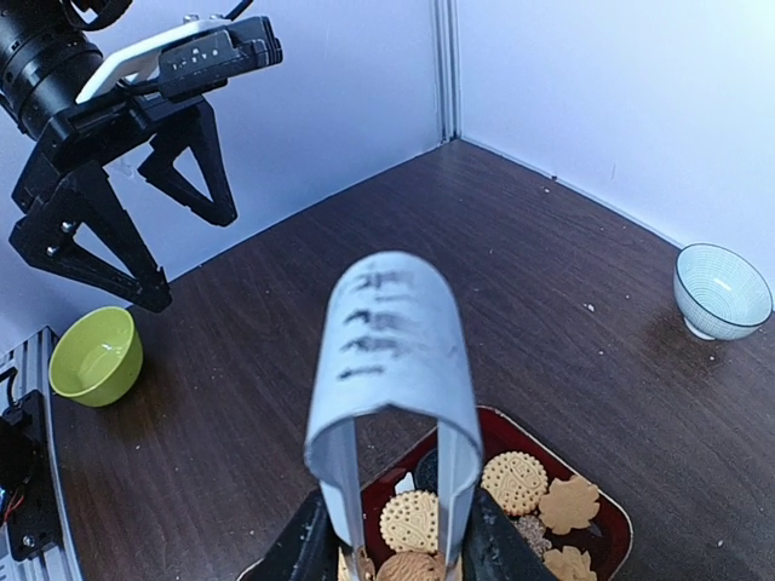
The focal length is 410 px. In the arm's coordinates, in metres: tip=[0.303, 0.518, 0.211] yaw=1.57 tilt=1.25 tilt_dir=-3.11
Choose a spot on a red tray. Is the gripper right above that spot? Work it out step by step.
Red tray: pixel (607, 539)
Where the gripper would land: (400, 507)
Gap right in the picture ≈ 0.125 m
Gap up in the picture ≈ 0.014 m (measured in the arm's xy plane; from this camera angle, the point appears below the landing spot)
Picture right, in the arm's axes = (cos(yaw), sin(yaw)) = (cos(1.57), sin(1.57)) = (0.001, 1.000)
Picture up, in the arm's axes = (-sin(yaw), cos(yaw)) = (-1.000, 0.001)
Move = gap right * picture right + gap up * picture up = 0.125 * (0.001, 1.000) + 0.014 * (-1.000, 0.001) = (-0.014, 0.125) m
New position = tip + move = (0.303, 0.518) + (-0.014, 0.125) = (0.289, 0.643) m
Distance to move = sqrt((-0.014)^2 + 0.125^2) = 0.126 m
Lined up (within 0.02 m)? 0.126 >= 0.02, so no
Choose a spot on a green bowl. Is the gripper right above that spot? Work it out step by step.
Green bowl: pixel (95, 366)
Where the gripper would land: (400, 507)
Gap right in the picture ≈ -0.343 m
Gap up in the picture ≈ 0.177 m
Picture right, in the arm's axes = (cos(yaw), sin(yaw)) = (cos(1.57), sin(1.57)) = (0.001, 1.000)
Picture up, in the arm's axes = (-sin(yaw), cos(yaw)) = (-1.000, 0.001)
Move = gap right * picture right + gap up * picture up = -0.343 * (0.001, 1.000) + 0.177 * (-1.000, 0.001) = (-0.177, -0.343) m
New position = tip + move = (0.303, 0.518) + (-0.177, -0.343) = (0.126, 0.175) m
Distance to move = sqrt((-0.177)^2 + (-0.343)^2) = 0.386 m
Lined up (within 0.02 m)? 0.386 >= 0.02, so no
